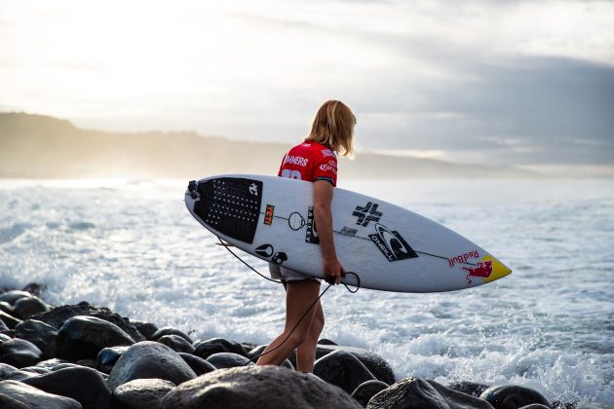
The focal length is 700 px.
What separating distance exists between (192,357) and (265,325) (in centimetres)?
420

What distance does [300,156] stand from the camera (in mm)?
4031

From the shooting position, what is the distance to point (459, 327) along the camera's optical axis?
9.31m

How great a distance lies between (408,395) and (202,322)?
5988 millimetres

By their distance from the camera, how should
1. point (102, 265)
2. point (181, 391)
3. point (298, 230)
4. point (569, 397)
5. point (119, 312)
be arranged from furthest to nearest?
point (102, 265) > point (119, 312) > point (569, 397) > point (298, 230) > point (181, 391)

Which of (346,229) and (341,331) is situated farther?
(341,331)

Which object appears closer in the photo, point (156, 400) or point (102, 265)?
point (156, 400)

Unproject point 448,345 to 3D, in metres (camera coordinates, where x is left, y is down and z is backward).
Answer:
(-1.71, 1.70, -8.44)

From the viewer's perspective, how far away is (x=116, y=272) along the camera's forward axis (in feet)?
45.2

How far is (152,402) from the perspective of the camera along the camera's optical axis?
12.3ft

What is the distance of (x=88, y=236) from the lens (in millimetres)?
20000

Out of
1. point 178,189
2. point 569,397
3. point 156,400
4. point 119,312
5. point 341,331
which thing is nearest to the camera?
point 156,400

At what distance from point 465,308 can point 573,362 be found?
8.71 feet

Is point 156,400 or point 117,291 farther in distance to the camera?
point 117,291

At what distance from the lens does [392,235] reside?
16.0 ft

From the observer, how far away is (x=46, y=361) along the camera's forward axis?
5.35 meters

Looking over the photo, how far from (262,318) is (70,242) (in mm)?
10364

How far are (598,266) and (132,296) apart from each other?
8.86m

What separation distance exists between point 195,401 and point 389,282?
2.22 meters

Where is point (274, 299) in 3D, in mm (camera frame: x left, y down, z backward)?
(512, 1490, -10945)

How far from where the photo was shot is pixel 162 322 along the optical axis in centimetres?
992

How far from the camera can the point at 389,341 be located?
28.4 feet

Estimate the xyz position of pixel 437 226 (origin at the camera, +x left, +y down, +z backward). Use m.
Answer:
(-0.96, 0.16, -5.16)
